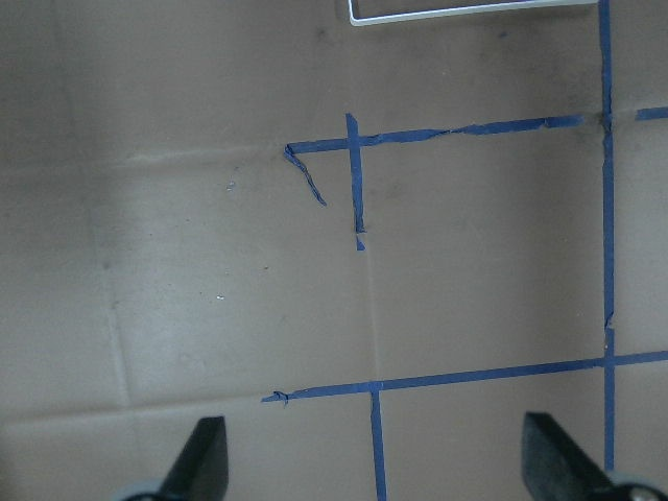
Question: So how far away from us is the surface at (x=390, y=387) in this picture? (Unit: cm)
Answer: 48.9 cm

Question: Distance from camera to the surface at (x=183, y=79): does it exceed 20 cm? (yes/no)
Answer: yes

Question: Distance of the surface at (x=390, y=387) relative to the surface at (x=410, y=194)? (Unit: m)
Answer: 0.194 m

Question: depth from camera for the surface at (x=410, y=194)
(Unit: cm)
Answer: 46.0 cm

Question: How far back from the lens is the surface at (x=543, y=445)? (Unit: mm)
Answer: 130 mm

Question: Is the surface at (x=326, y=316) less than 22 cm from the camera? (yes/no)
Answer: no

